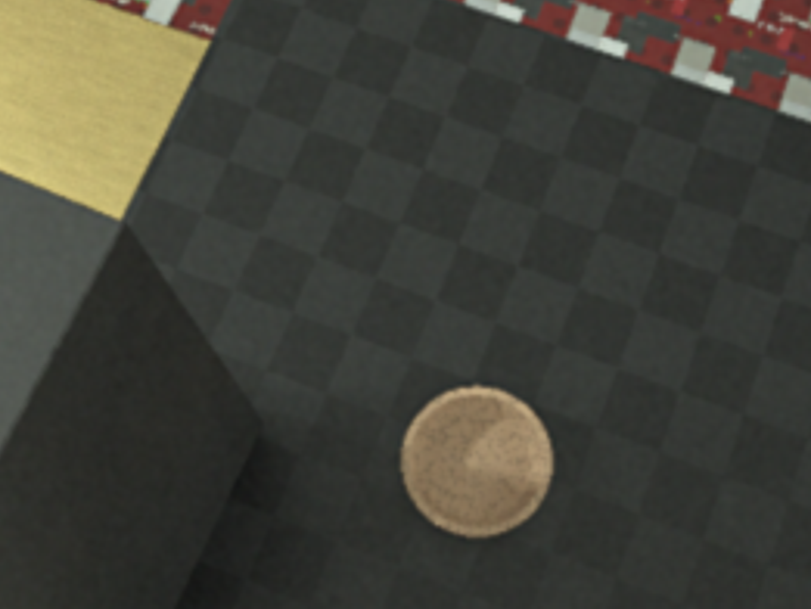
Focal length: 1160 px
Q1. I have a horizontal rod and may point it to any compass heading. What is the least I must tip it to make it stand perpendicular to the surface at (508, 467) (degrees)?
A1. 90°

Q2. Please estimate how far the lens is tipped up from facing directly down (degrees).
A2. 18°

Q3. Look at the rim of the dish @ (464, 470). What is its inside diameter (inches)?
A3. 2.4 in

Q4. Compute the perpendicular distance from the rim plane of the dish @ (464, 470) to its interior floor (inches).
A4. 0.5 in

